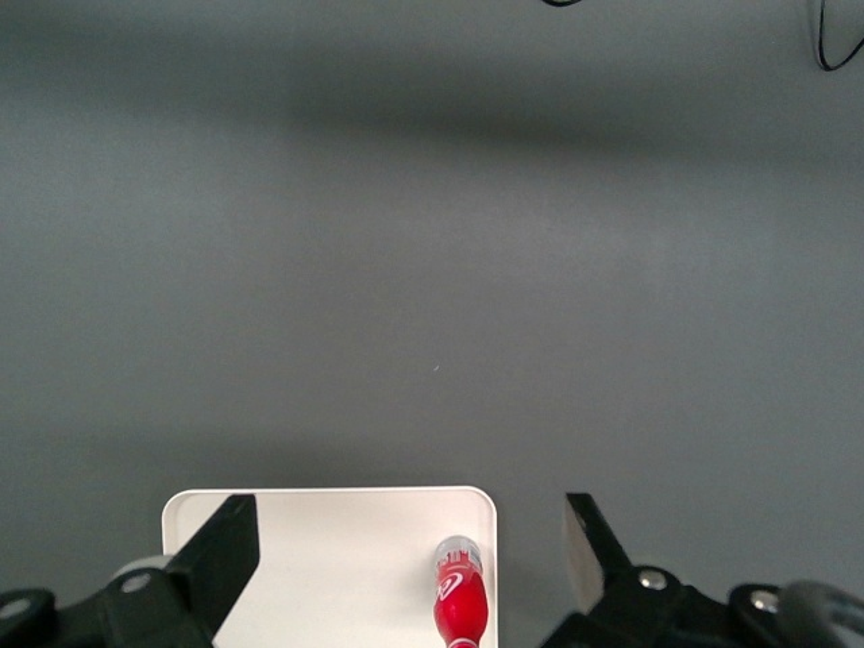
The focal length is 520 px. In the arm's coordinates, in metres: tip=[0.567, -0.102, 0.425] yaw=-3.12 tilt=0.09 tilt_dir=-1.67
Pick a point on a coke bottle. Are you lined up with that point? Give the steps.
Coke bottle: at (461, 610)
Where the gripper would land: (427, 358)
Offset right in the image ≈ 0.026 m
Offset up in the image ≈ -0.222 m
Image right, in the arm's axes = (cos(yaw), sin(yaw)) = (cos(-3.12), sin(-3.12)) = (-1.000, -0.022)
Image up, in the arm's axes = (-sin(yaw), cos(yaw)) = (0.022, -1.000)
Move = offset right · image right + offset up · image up = 0.026 · (-1.000, -0.022) + (-0.222) · (0.022, -1.000) = (-0.031, 0.221) m
Goal = tip + move = (0.567, -0.102) + (-0.031, 0.221) = (0.536, 0.119) m
Length of the move = √((-0.031)² + 0.221²) = 0.223 m
Lined up (within 0.02 m)? 0.223 ≥ 0.02, so no
